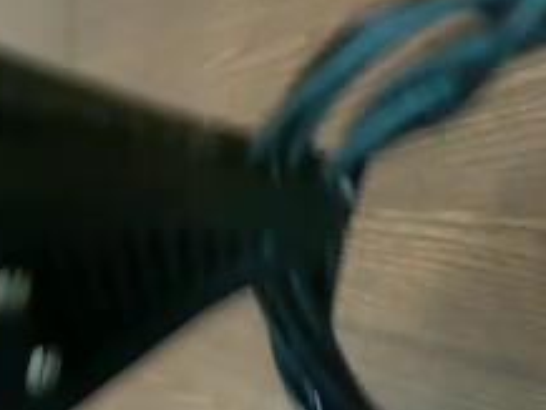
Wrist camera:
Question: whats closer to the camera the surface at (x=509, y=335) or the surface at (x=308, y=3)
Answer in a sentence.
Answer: The surface at (x=509, y=335) sits closer.

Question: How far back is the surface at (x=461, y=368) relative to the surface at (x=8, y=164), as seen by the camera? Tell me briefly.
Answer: About 30.0 centimeters further away.

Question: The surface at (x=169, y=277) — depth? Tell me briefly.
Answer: 15.8 centimeters or so.

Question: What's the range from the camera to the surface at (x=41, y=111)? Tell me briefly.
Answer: 14.9 centimeters.

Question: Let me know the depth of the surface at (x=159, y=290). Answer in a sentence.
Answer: I'd estimate 15.9 centimeters.

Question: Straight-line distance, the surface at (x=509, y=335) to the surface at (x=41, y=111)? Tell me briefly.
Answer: ~31.9 centimeters

